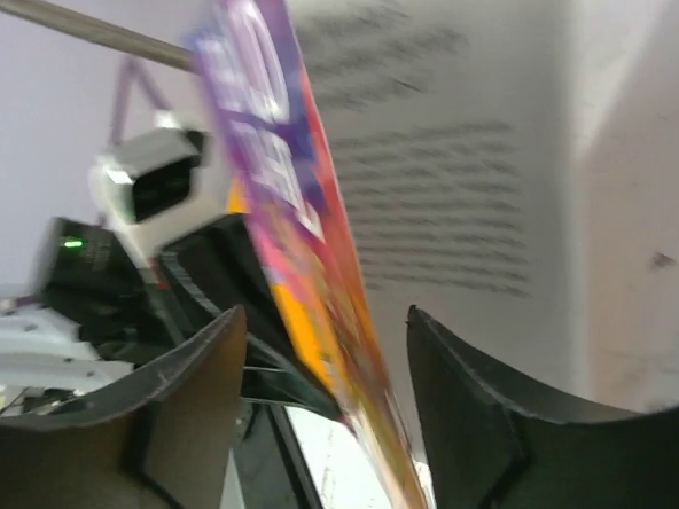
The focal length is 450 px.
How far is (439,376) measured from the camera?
4.21 inches

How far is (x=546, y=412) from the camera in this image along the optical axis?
0.07 metres

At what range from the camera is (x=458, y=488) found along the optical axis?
93 millimetres

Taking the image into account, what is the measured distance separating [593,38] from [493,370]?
0.656 ft

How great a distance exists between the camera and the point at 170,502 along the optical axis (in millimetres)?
80

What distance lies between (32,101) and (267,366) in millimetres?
626

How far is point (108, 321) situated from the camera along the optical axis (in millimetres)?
312

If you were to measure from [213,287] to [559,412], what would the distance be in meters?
0.20

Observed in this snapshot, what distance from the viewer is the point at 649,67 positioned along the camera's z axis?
0.19 metres

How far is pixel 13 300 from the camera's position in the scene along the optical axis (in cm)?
33.8

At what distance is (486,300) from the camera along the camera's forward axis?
0.828ft

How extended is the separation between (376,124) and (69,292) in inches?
10.51

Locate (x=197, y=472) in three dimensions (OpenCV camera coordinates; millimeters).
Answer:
(-31, 47, 95)

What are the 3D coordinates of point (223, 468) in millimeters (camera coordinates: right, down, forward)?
(-31, 57, 118)

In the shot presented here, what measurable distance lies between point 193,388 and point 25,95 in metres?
0.72

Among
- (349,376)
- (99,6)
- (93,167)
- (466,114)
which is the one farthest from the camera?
(93,167)

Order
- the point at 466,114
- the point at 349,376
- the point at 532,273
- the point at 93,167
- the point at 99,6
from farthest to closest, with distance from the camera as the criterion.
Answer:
the point at 93,167 > the point at 99,6 > the point at 466,114 > the point at 532,273 > the point at 349,376

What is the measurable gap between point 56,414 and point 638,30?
0.823 feet

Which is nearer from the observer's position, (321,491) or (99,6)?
(321,491)

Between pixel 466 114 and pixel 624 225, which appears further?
pixel 466 114

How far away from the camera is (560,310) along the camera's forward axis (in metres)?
0.21

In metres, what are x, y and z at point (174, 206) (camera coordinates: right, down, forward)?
(-0.097, -0.028, 0.261)

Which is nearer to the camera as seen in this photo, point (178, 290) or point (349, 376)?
point (349, 376)
